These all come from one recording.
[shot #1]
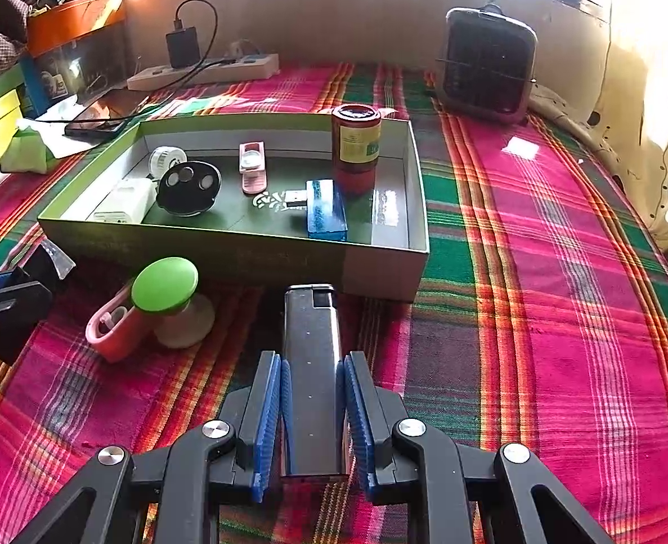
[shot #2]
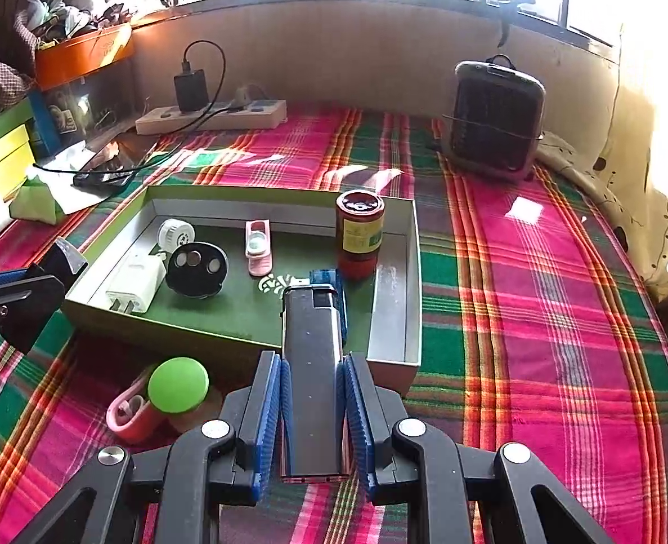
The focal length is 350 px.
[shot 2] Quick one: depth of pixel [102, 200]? Around 33.2cm.
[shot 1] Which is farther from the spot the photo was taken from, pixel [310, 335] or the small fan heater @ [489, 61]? The small fan heater @ [489, 61].
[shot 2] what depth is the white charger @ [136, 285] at Roughly 20.9cm from the viewpoint.
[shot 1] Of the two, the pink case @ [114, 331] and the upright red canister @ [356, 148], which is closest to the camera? The closer one is the pink case.
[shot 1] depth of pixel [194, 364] Depth: 14.9cm.
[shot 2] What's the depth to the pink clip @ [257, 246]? That's 24.0cm.
